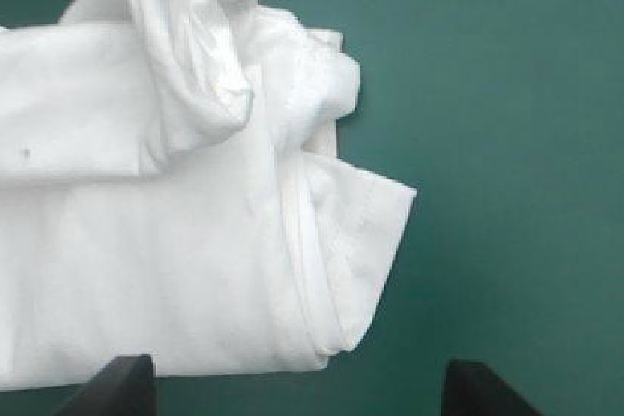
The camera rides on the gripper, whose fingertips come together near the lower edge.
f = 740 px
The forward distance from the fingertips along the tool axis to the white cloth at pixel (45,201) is 131 millimetres.
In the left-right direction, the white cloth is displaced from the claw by 83 millimetres to the left.
